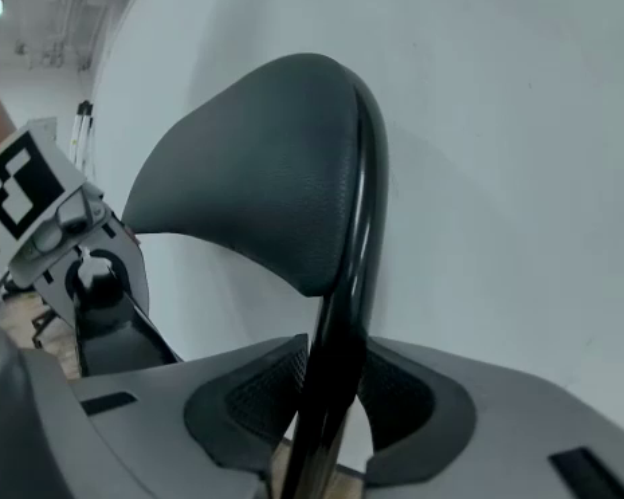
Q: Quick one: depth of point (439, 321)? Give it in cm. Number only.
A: 19.5
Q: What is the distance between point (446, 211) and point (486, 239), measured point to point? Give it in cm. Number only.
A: 5.0
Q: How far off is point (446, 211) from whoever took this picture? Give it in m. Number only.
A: 0.170
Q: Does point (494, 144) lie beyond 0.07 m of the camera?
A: Yes.
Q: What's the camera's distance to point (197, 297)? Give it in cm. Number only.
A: 41.7
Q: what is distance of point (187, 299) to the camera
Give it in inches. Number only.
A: 17.6
